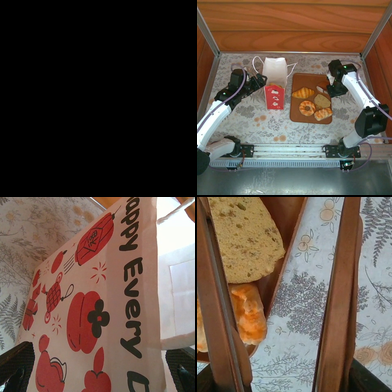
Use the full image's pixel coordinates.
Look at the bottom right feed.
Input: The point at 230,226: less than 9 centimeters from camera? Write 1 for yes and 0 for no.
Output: 0
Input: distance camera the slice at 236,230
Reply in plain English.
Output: Somewhere near 18.3 centimeters.
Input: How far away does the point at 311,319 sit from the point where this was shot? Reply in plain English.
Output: 26.4 centimeters from the camera.
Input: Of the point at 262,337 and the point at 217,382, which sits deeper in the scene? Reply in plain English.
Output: The point at 262,337 sits farther back.
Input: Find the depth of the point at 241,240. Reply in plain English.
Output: It's roughly 18.8 centimeters from the lens.
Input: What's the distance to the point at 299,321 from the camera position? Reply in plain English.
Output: Looks like 26.3 centimeters.
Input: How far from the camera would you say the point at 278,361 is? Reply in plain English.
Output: It's 28.3 centimeters away.
